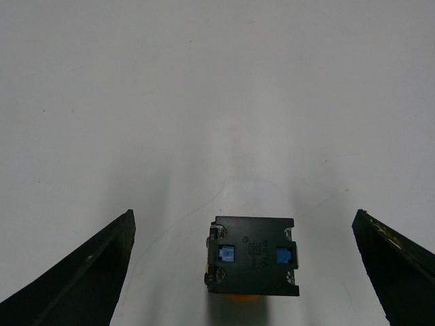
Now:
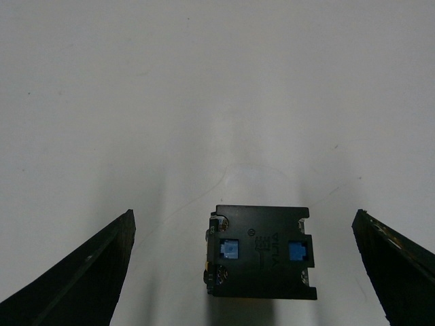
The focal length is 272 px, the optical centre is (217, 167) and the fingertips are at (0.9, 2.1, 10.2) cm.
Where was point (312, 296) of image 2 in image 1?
[296, 293]
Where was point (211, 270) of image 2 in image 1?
[210, 272]
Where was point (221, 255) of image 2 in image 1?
[220, 259]
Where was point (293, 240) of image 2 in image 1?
[280, 246]
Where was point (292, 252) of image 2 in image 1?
[279, 256]
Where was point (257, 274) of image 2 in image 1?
[251, 276]
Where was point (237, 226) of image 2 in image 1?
[233, 234]
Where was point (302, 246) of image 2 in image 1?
[287, 251]
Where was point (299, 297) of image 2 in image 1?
[284, 293]
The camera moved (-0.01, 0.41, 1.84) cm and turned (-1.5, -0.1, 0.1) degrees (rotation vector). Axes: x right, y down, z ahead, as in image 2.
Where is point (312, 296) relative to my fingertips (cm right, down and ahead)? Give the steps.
In image 1: (296, 293)
Lens distortion: small, but there's too little parallax to triangulate reliably
Estimated depth ~ 8.5 cm
Right of the camera = (x - centre x) * depth / focal length = (312 - 217) * 8.5 / 272 = 3.0 cm
Down from the camera = (y - centre y) * depth / focal length = (296 - 167) * 8.5 / 272 = 4.0 cm
Offset = (right, down, depth) - fingertips = (3.0, 4.0, 8.5) - (0.9, 2.1, 10.2) = (2.1, 1.9, -1.7) cm
Would closing now pinch that exact spot? maybe
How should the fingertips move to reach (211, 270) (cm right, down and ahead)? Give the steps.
In image 1: (210, 272)
Lens distortion: small
Without the rotation = (210, 272) rotated by (1.5, 0.1, -0.1) degrees = (211, 264)
Disparity in y = 264 - 270 = -6 px, too small to triangulate
Estimated depth ~ 9.1 cm
Right of the camera = (x - centre x) * depth / focal length = (211 - 217) * 9.1 / 272 = -0.2 cm
Down from the camera = (y - centre y) * depth / focal length = (270 - 167) * 9.1 / 272 = 3.4 cm
Offset = (right, down, depth) - fingertips = (-0.2, 3.4, 9.1) - (0.9, 2.1, 10.2) = (-1.1, 1.3, -1.1) cm
Would closing now pinch that exact spot? yes
